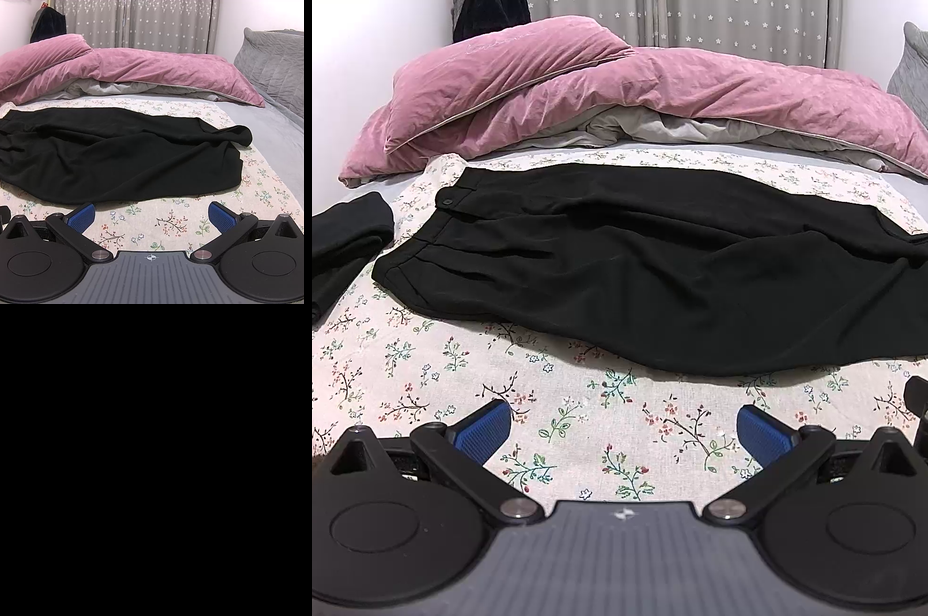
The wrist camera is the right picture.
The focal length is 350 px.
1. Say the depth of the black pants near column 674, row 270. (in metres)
It's roughly 0.336 metres from the lens.
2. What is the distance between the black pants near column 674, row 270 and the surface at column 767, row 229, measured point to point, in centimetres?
Roughly 16.2 centimetres in a straight line.
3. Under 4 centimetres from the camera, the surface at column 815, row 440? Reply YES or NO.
NO.
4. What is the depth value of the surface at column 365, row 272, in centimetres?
Estimated at 45.0 centimetres.
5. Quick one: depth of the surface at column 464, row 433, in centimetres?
It's about 9.9 centimetres away.
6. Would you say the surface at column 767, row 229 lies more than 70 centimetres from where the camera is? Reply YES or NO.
NO.
